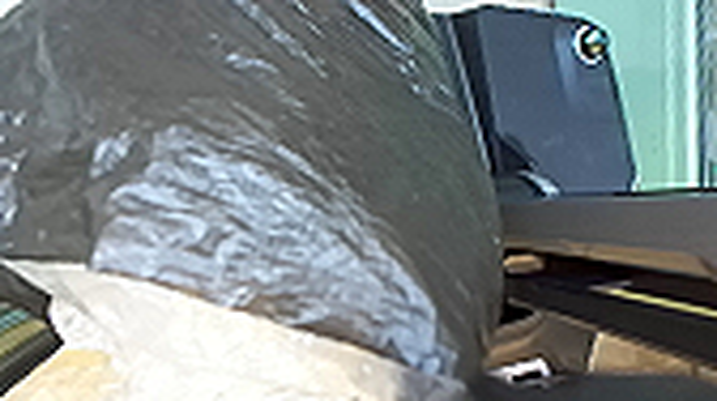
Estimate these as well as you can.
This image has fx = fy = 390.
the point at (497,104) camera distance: 50.3 centimeters.
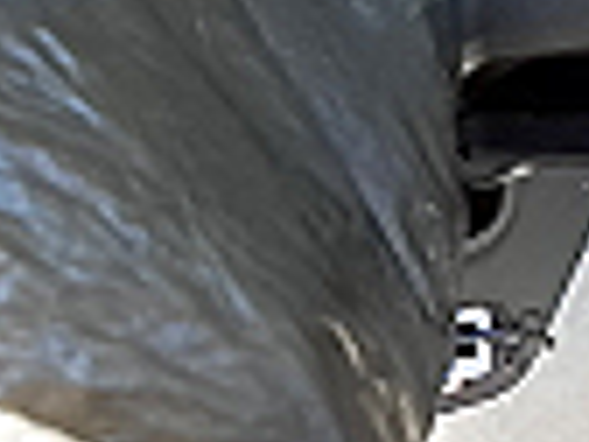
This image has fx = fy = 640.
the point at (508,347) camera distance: 53.5 centimeters.
